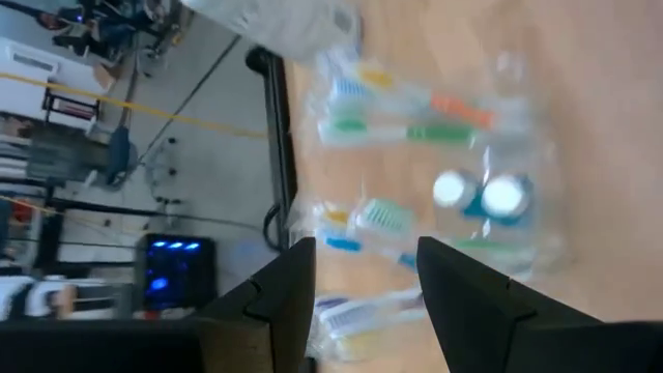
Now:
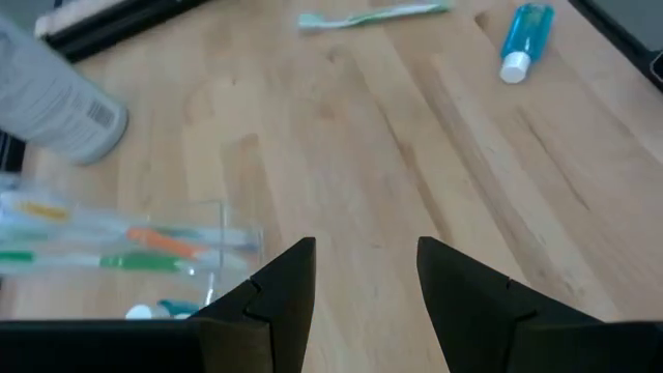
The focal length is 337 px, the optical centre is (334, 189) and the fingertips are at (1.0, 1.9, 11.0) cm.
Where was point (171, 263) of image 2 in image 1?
[466, 134]
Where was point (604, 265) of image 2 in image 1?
out of view
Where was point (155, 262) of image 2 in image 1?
[452, 133]
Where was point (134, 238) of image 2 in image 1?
[437, 106]
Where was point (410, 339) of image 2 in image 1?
out of view
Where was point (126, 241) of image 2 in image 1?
[431, 109]
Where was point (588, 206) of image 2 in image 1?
out of view
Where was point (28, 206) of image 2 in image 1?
[364, 73]
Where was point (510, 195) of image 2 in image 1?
out of view
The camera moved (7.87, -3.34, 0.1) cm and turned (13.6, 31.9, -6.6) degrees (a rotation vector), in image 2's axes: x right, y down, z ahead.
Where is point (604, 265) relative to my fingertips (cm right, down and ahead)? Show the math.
In image 1: out of view, so can't triangulate
Depth ≈ 25.1 cm
Right of the camera ≈ 20.4 cm
Down from the camera ≈ 5.8 cm
From the fingertips = (right, down, depth) - fingertips = (20.4, 5.8, 25.1) - (1.0, 1.9, 11.0) = (19.4, 3.9, 14.1) cm
Would closing now pinch that exact spot? no
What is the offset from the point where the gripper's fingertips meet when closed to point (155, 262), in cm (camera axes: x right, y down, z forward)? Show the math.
In image 1: (452, 133)
Lens distortion: small
With the camera's turn undone = (452, 133) rotated by (-13.6, -31.9, 6.6) degrees = (259, 218)
Parallax in x = 259 - 155 = 104 px
Pixels from centre = 259 - 334 = -75 px
Depth = (focal length · move right - pixels from centre · move ahead) / parallax = (337 · 7.87 - (-75) · 0.1) / 104 = (2652.19 - (-7.5)) / 104 = 2659.69 / 104 = 25.6 cm
Right of the camera = (x - centre x) · depth / focal length = (155 - 334) · 25.6 / 337 = -13.6 cm
Down from the camera = (y - centre y) · depth / focal length = (262 - 189) · 25.6 / 337 = 5.5 cm
From the fingertips = (right, down, depth) - fingertips = (-13.6, 5.5, 25.6) - (1.0, 1.9, 11.0) = (-14.6, 3.6, 14.6) cm
Would closing now pinch that exact spot? no
